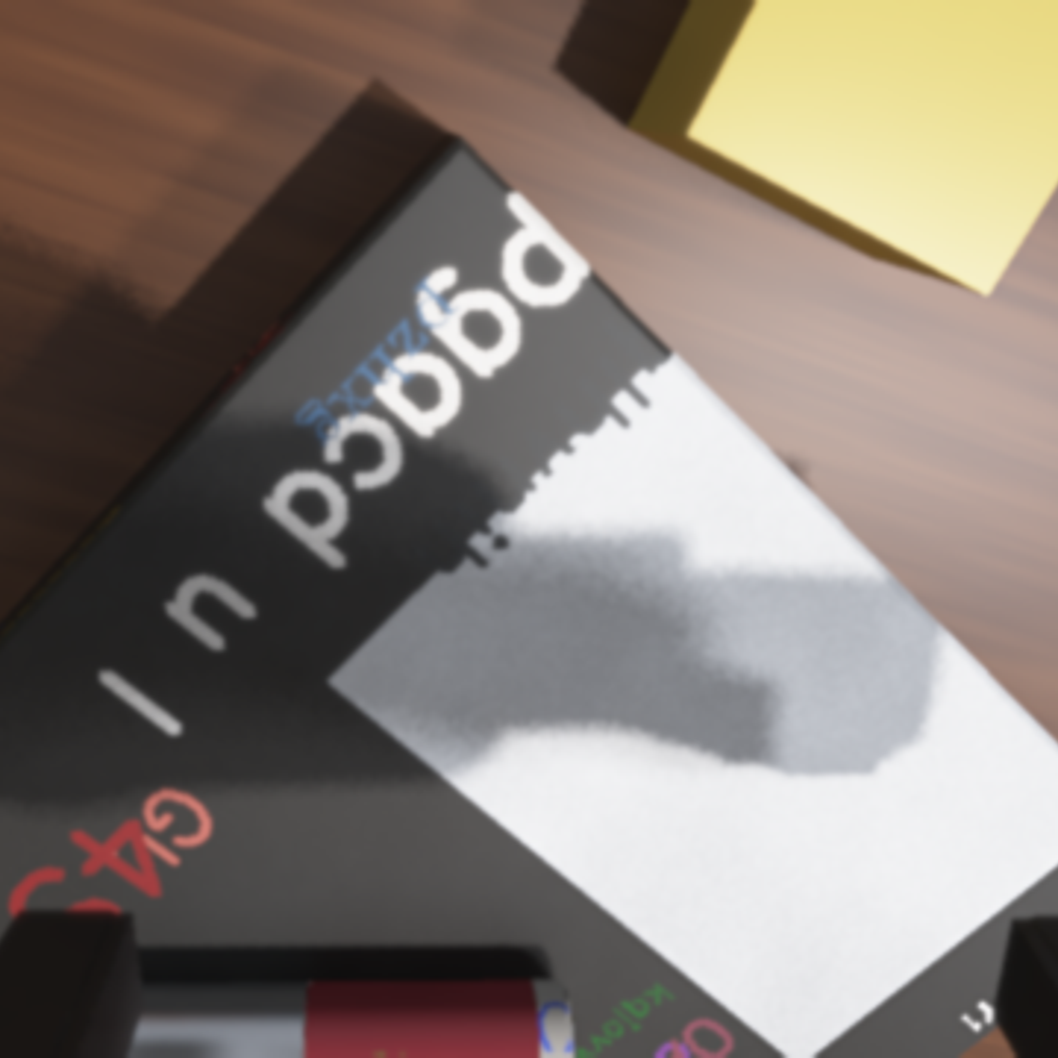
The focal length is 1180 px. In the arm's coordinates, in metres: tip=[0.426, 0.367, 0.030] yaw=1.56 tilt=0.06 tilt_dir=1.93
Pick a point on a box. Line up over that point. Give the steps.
Box: at (459, 709)
Going straight down, the gripper lands at: (531, 786)
Offset right in the picture: about -0.007 m
Offset up in the picture: about 0.010 m
Picture right, in the arm's axes = (cos(yaw), sin(yaw)) = (cos(1.56), sin(1.56)) = (0.011, 1.000)
Picture up, in the arm's axes = (-sin(yaw), cos(yaw)) = (-1.000, 0.011)
Move = offset right * picture right + offset up * picture up = -0.007 * (0.011, 1.000) + 0.010 * (-1.000, 0.011) = (-0.010, -0.007) m
Target = tip + move = (0.426, 0.367) + (-0.010, -0.007) = (0.416, 0.360) m
Length of the move = sqrt((-0.010)^2 + (-0.007)^2) = 0.012 m
Already lined up (within 0.02 m)? 0.012 < 0.02, so yes
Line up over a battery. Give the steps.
Battery: at (354, 1021)
Going straight down, the gripper lands at: (531, 786)
Offset right in the picture: about -0.020 m
Offset up in the picture: about -0.023 m
Picture right, in the arm's axes = (cos(yaw), sin(yaw)) = (cos(1.56), sin(1.56)) = (0.011, 1.000)
Picture up, in the arm's axes = (-sin(yaw), cos(yaw)) = (-1.000, 0.011)
Move = offset right * picture right + offset up * picture up = -0.020 * (0.011, 1.000) + (-0.023) * (-1.000, 0.011) = (0.023, -0.020) m
Target = tip + move = (0.426, 0.367) + (0.023, -0.020) = (0.449, 0.347) m
Length of the move = sqrt(0.023^2 + (-0.020)^2) = 0.030 m
Already lined up (within 0.02 m)? 0.030 >= 0.02, so no
